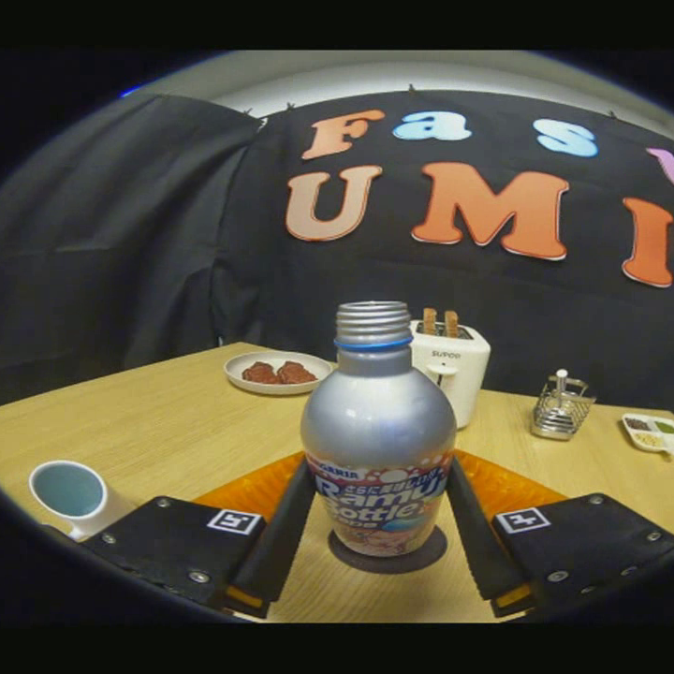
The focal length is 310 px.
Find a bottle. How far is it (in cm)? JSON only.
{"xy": [378, 419], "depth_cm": 10.4}
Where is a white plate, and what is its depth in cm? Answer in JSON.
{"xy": [315, 366], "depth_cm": 63.0}
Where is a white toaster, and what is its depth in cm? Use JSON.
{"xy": [449, 357], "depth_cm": 38.5}
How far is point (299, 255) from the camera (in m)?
0.786
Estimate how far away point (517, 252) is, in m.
0.587
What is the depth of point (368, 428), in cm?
10.3
